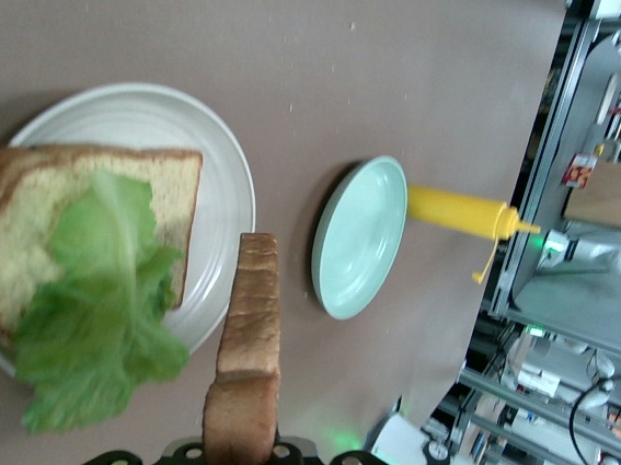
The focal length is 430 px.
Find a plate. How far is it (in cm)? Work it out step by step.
Pixel: (361, 222)
Opposite edges: (334, 316), (382, 157)
Size in pixels = √((382 - 334)² + (316 - 157)²) = 166 px
Actual size ≈ 19.9 cm
Depth = focal length · actual size / size in pixels = 430 · 19.9 / 166 = 51.5 cm
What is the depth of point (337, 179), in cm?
48.0
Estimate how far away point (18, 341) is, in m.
0.208
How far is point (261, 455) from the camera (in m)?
0.108
